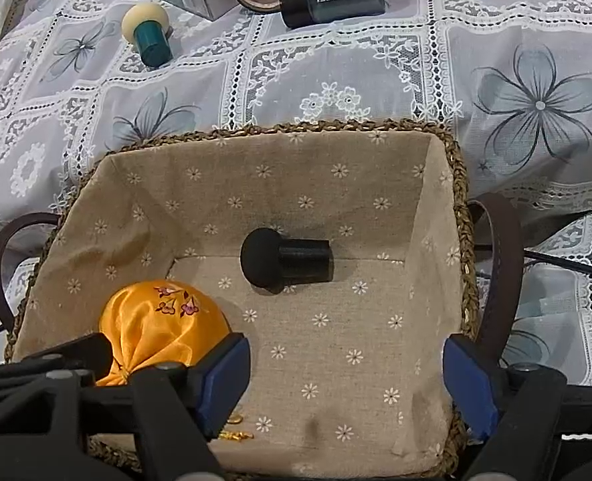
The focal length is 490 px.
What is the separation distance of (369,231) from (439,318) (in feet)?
0.335

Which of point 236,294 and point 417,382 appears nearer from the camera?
point 417,382

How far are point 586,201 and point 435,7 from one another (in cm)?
15.9

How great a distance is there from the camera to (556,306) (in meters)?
0.225

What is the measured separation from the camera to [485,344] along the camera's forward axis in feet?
0.586

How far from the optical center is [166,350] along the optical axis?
0.274m

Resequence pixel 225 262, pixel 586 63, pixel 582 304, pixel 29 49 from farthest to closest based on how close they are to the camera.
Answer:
pixel 29 49
pixel 225 262
pixel 586 63
pixel 582 304

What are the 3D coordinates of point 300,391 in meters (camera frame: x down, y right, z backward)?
(0.089, 0.001, -0.286)

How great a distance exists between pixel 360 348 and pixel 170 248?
0.157 metres

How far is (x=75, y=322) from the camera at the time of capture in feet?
0.930

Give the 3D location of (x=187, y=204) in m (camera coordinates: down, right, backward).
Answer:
(-0.024, -0.073, -0.331)

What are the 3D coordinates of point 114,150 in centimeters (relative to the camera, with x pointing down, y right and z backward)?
(-5.9, -12.3, -31.9)

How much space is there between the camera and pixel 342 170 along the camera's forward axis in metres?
0.286

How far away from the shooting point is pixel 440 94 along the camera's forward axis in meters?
0.267

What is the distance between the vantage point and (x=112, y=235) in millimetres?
318

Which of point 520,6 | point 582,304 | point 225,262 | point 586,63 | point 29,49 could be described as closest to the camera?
point 582,304

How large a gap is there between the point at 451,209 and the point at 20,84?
41.2 cm

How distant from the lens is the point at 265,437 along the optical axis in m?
0.273

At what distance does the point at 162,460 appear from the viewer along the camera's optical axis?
6.3 centimetres

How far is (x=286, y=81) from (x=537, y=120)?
0.149m

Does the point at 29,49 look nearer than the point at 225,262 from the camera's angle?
No

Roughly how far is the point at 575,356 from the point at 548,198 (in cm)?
11.2

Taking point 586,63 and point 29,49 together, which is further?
point 29,49
